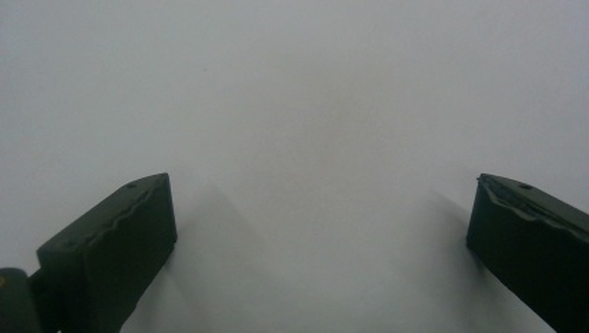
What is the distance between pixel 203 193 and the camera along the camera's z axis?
10.4 centimetres

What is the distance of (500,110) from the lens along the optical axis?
0.390ft

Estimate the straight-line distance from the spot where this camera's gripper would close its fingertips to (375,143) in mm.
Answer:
26

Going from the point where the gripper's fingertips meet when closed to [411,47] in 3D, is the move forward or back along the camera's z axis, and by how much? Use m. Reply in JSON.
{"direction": "forward", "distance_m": 0.022}

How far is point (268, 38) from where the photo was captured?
0.137m

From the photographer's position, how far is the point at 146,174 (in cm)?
10.8

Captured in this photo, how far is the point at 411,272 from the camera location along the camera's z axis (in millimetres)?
93

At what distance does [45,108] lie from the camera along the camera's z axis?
12.0 centimetres

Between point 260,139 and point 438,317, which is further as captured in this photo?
point 260,139

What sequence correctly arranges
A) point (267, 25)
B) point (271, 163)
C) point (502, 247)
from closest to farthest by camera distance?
1. point (502, 247)
2. point (271, 163)
3. point (267, 25)

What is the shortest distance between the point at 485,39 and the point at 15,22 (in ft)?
0.717

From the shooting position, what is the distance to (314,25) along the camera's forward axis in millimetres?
140

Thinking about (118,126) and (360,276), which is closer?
(360,276)

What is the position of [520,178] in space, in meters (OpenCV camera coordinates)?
(0.081, 0.004, 0.107)

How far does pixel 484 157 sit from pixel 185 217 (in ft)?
0.355

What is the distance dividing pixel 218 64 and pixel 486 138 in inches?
4.39

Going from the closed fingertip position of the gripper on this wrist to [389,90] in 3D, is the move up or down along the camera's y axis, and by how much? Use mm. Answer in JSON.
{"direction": "up", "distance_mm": 37}

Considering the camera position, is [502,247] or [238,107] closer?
[502,247]

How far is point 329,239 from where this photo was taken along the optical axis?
97 mm

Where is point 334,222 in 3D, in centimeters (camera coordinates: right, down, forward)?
(1.3, 1.9, 10.0)

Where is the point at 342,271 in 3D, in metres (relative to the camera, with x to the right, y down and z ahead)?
(0.015, 0.032, 0.093)

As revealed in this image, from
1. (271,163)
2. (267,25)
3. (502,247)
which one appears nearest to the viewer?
(502,247)

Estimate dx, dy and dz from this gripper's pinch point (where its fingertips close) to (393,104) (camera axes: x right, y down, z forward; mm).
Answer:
(31, -31, 8)

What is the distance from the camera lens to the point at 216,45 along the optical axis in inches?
5.32

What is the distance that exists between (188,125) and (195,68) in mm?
29

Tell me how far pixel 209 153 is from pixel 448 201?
0.086 metres
